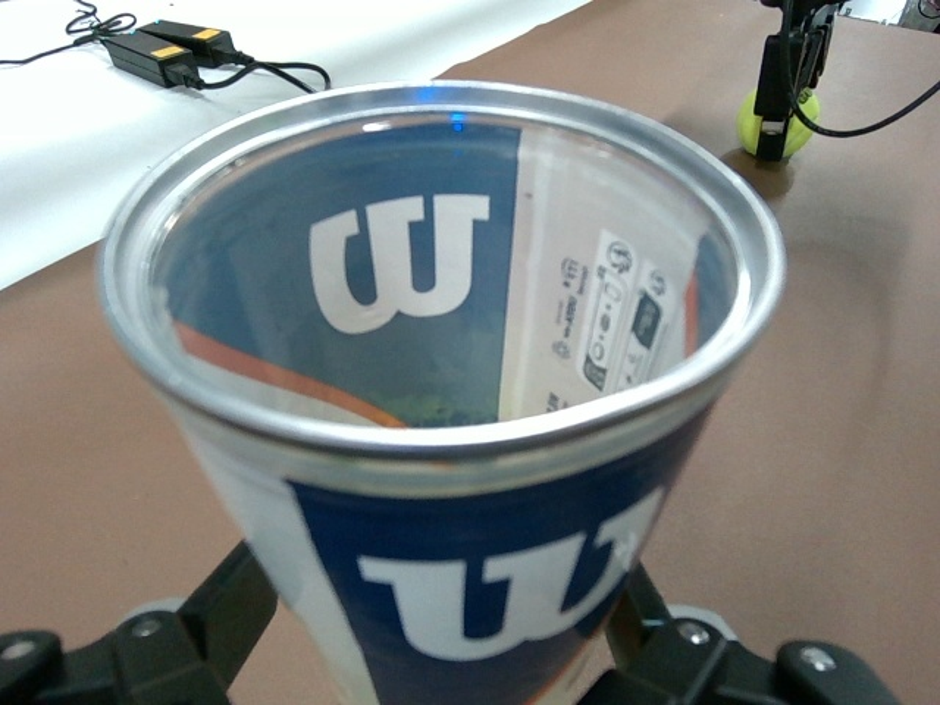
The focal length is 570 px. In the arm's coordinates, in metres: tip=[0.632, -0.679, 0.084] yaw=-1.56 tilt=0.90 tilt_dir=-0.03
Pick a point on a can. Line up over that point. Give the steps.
Can: at (439, 384)
Where the gripper would land: (442, 667)
Error right in the image ≈ 0.000 m
Error up in the image ≈ 0.027 m
Image right, in the arm's axes = (cos(yaw), sin(yaw)) = (cos(-1.56), sin(-1.56)) = (0.011, -1.000)
Image up, in the arm's axes = (-sin(yaw), cos(yaw)) = (1.000, 0.011)
Move = error right × image right + error up × image up = 0.000 × (0.011, -1.000) + 0.027 × (1.000, 0.011) = (0.027, 0.000) m
New position = tip + move = (0.632, -0.679) + (0.027, 0.000) = (0.659, -0.679) m
Length of the move = √(0.027² + 0.000²) = 0.027 m
Lined up to begin with (within 0.02 m)? 0.027 ≥ 0.02, so no
